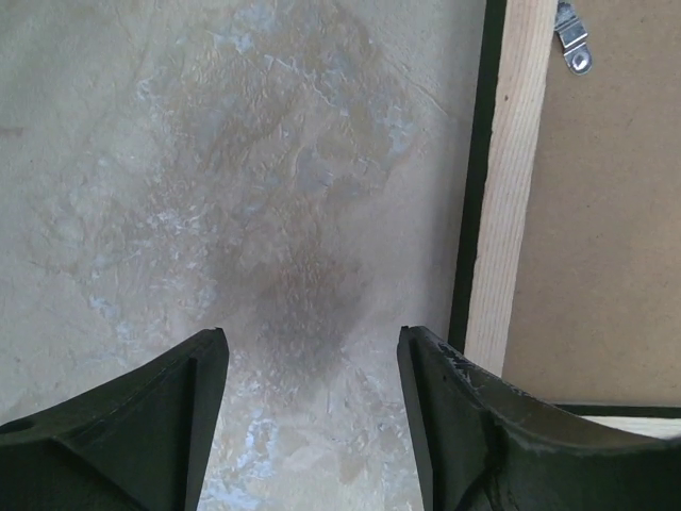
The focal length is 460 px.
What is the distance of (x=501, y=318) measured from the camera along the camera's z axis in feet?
0.572

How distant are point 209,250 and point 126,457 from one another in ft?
0.325

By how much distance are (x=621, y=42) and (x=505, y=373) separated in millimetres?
126

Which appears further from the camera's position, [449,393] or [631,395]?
[631,395]

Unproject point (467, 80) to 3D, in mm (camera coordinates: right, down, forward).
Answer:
(43, -60, 156)

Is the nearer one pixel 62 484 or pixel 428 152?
pixel 62 484

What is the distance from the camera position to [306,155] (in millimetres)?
162

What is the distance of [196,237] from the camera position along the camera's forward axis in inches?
6.62

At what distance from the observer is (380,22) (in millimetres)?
151

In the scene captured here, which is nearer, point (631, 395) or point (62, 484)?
point (62, 484)

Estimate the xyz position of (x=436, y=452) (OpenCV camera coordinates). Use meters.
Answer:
(0.023, 0.048, 0.110)

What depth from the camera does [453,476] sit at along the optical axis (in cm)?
9.4

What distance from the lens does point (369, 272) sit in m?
0.172

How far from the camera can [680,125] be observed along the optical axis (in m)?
0.160

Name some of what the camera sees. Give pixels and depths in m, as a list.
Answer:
- metal clip (574, 36): 0.153 m

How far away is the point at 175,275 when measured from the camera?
0.172 meters

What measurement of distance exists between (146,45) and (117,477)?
0.441 feet

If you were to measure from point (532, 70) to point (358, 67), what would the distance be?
0.058m
